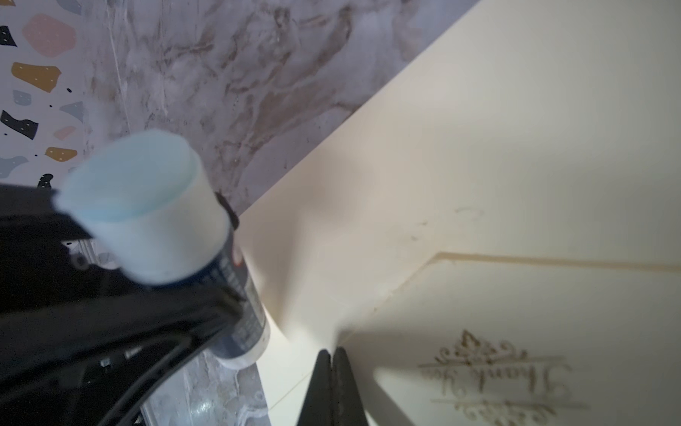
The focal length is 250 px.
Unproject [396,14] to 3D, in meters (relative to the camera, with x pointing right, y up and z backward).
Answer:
(0.017, 0.056, -0.079)

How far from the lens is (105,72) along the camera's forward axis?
0.302 m

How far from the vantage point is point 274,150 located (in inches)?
4.56

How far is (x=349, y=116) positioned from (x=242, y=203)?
76 mm

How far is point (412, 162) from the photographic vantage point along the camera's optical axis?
0.077 meters

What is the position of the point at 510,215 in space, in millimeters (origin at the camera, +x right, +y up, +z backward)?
(40, -1, -62)

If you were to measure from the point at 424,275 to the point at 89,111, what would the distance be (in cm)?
53.7

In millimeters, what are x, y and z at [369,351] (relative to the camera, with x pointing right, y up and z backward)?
(10, -45, -88)

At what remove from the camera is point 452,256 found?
71 mm

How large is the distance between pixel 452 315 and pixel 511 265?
0.065 feet

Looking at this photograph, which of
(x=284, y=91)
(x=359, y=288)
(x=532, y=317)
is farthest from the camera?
(x=284, y=91)

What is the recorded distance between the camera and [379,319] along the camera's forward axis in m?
0.085

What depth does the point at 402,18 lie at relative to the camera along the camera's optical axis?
0.254ft

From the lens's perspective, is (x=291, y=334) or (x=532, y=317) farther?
(x=291, y=334)

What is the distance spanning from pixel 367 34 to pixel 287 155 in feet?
0.170

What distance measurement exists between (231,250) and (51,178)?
2.179ft

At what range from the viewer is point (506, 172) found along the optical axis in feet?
0.206

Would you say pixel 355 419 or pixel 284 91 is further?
pixel 284 91

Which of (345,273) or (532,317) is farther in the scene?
(345,273)

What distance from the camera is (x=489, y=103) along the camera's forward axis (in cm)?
6.5

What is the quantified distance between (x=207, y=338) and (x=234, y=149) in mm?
98

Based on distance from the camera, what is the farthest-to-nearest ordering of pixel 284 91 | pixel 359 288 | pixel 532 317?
pixel 284 91
pixel 359 288
pixel 532 317

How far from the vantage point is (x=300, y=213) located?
0.350 feet
